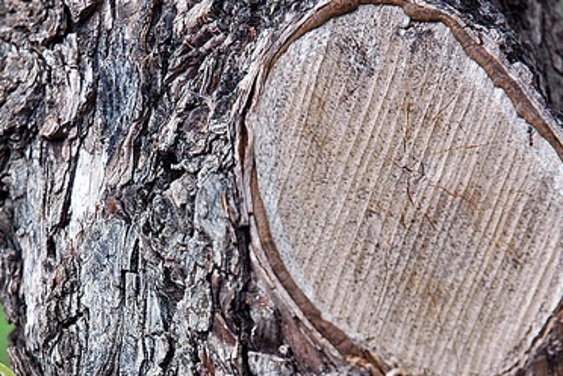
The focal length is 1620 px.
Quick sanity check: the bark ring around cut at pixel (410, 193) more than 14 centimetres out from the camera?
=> yes
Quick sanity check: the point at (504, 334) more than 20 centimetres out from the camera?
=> yes
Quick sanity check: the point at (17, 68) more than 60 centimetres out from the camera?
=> no
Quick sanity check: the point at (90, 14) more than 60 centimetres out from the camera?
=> no
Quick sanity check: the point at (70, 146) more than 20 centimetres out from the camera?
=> yes
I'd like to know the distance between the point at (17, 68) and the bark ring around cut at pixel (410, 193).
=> 102 millimetres
